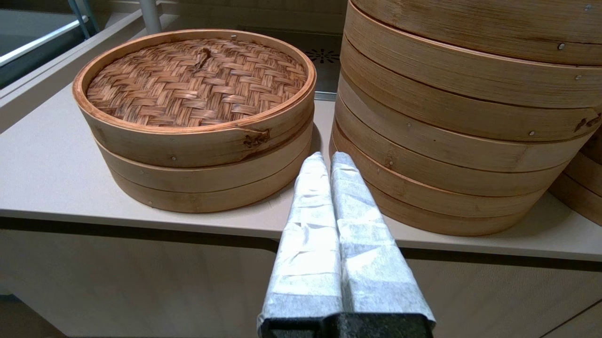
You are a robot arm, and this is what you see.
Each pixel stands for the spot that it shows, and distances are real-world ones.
(1) If I drew a straight line from point (7, 207) to point (550, 226), how long would it be?
Solution: 575 mm.
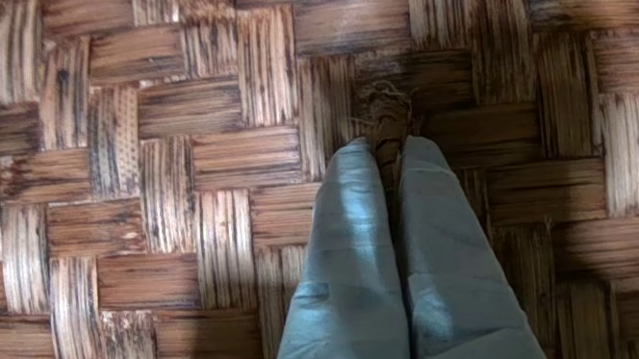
(2) If I drew a straight line from point (638, 305) to point (378, 59), how long would it be?
Solution: 84 mm.
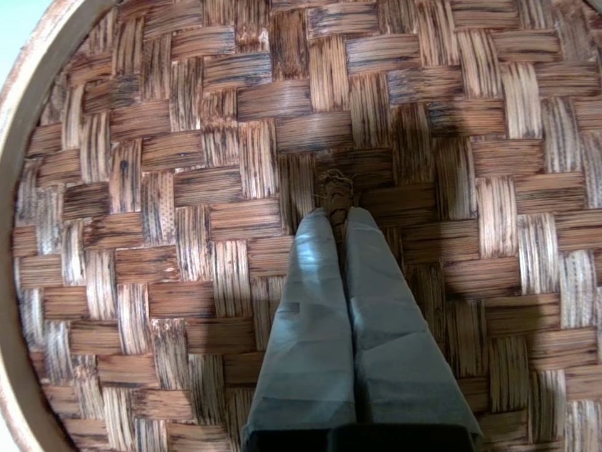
(3) If I drew a straight line from point (175, 280) to point (488, 160), how long would it be?
Solution: 129 mm.
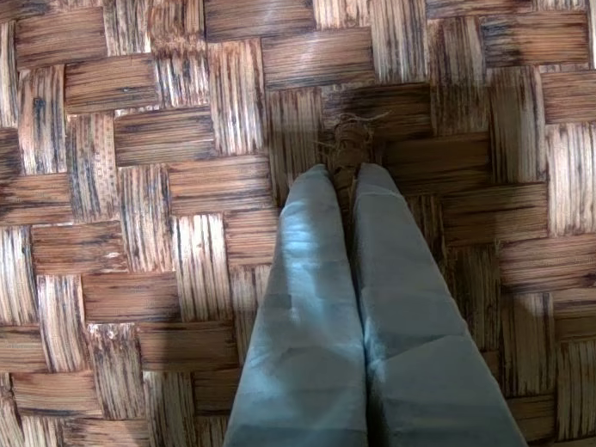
(4) If I drew a straight line from point (173, 252) to point (594, 346), how long would it be?
Solution: 119 mm.
